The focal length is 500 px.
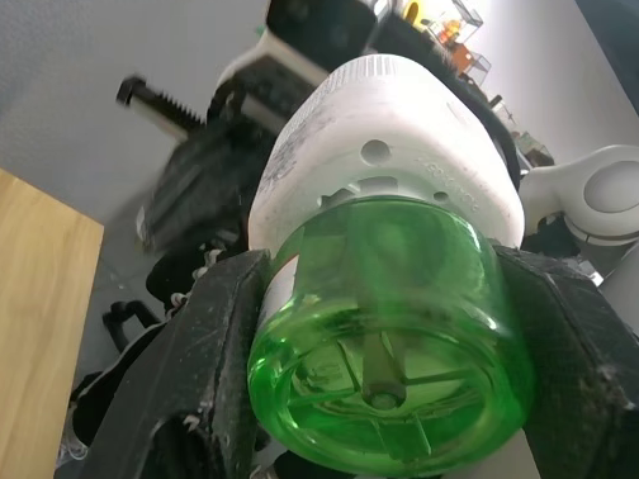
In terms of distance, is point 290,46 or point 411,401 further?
point 290,46

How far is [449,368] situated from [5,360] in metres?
0.400

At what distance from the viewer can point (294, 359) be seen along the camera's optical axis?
0.072m

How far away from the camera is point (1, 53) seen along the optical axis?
25.50 inches

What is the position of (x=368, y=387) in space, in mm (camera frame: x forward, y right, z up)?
(74, 7, -22)

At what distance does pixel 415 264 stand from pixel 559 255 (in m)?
0.280

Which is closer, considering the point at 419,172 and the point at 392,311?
the point at 392,311

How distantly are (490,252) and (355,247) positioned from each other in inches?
1.03

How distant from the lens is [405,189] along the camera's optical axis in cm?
9.4

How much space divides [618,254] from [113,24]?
2.195 ft

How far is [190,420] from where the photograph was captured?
5.8cm

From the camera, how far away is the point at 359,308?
67 millimetres

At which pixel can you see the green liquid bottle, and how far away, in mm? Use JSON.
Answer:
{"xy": [387, 347], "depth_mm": 70}

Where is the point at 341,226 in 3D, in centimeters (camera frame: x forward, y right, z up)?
(8.2, 0.4, 0.2)

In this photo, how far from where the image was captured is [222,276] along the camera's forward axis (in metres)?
0.081

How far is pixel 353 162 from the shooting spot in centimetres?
9.2

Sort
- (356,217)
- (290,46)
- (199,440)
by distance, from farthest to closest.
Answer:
(290,46) > (356,217) > (199,440)

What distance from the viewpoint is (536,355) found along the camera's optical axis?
7.3 centimetres
